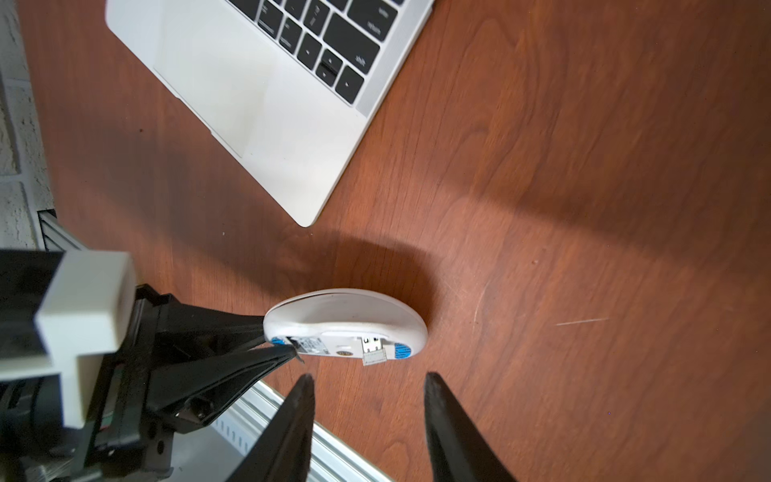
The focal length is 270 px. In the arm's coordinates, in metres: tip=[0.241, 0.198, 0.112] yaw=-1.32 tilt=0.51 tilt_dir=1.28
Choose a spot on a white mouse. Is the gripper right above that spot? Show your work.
White mouse: at (343, 322)
Spot straight below the gripper: (440, 285)
Error right in the picture ≈ -0.048 m
Error up in the picture ≈ -0.014 m
Picture right, in the arm's axes = (cos(yaw), sin(yaw)) = (cos(-1.32), sin(-1.32)) = (0.248, -0.969)
Picture up, in the arm's axes = (-sin(yaw), cos(yaw)) = (0.969, 0.248)
Move = error right × picture right + error up × picture up = -0.048 × (0.248, -0.969) + (-0.014) × (0.969, 0.248) = (-0.025, 0.043) m
New position = tip + move = (0.241, 0.198) + (-0.025, 0.043) = (0.216, 0.241) m
Length of the move = √((-0.025)² + 0.043²) = 0.050 m
Lined up (within 0.02 m)? 0.050 ≥ 0.02, so no
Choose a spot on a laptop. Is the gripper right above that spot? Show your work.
Laptop: at (282, 72)
Spot straight below the gripper: (440, 285)
Error right in the picture ≈ -0.121 m
Error up in the picture ≈ 0.137 m
Picture right, in the arm's axes = (cos(yaw), sin(yaw)) = (cos(-1.32), sin(-1.32)) = (0.248, -0.969)
Picture up, in the arm's axes = (-sin(yaw), cos(yaw)) = (0.969, 0.248)
Move = error right × picture right + error up × picture up = -0.121 × (0.248, -0.969) + 0.137 × (0.969, 0.248) = (0.103, 0.151) m
New position = tip + move = (0.241, 0.198) + (0.103, 0.151) = (0.344, 0.349) m
Length of the move = √(0.103² + 0.151²) = 0.183 m
Lined up (within 0.02 m)? 0.183 ≥ 0.02, so no
